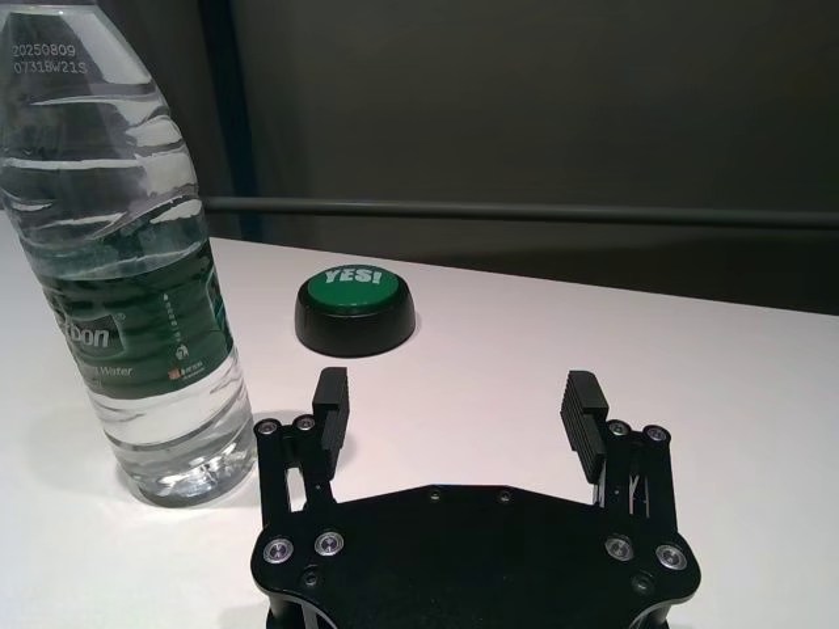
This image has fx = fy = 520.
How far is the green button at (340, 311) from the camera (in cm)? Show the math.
True size ≈ 8.3 cm
Endpoints: (295, 311), (414, 311)
Size in the image = 414 − 295 = 119 px
Distance = focal length × true size ÷ size in the image = 520 × 8.3 ÷ 119 = 36.3 cm
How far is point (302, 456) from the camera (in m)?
0.14
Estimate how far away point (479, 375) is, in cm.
33.1
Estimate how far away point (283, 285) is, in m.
0.44
